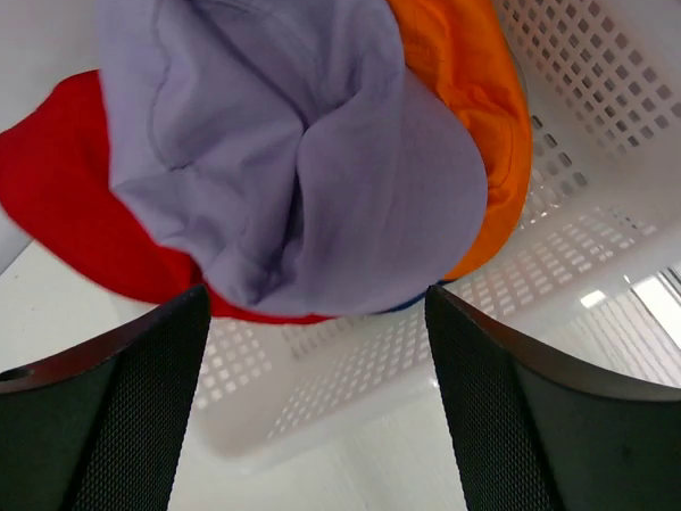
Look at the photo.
Pulling the orange hat at 465,101 toward the side edge of the photo it's closest to: left or right?
(A) right (B) left
Answer: (A) right
Someone behind the camera has a finger on the orange hat at 465,101. Should I tell them to slide it right or left to reach the lavender hat at 283,158?
(A) left (B) right
Answer: (A) left
Suppose the red hat at 56,204 is pushed on its right side, camera view. Does it slide toward the lavender hat at 283,158?
(A) no (B) yes
Answer: (A) no
